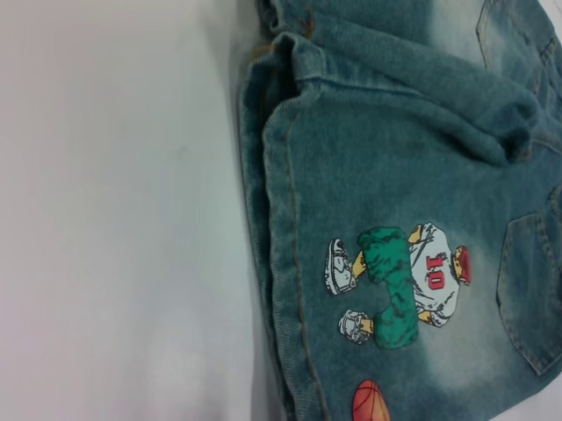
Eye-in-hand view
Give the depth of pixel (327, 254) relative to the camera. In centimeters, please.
22.6 centimeters.
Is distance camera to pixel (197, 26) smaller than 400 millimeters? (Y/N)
Y.
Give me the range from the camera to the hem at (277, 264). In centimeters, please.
20.2 centimeters.
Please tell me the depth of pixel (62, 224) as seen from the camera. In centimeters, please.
14.4 centimeters.
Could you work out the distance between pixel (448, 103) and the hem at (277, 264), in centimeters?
15.3 centimeters.
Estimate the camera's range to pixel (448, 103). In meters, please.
0.294 meters.
